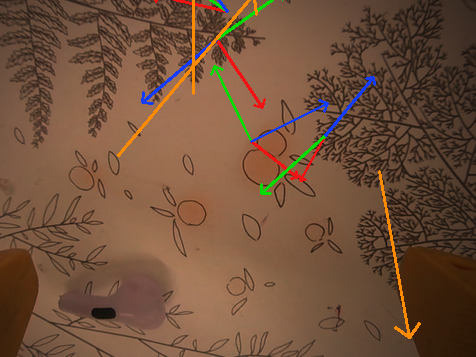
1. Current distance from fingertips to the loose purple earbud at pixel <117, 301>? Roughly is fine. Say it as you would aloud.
four centimetres
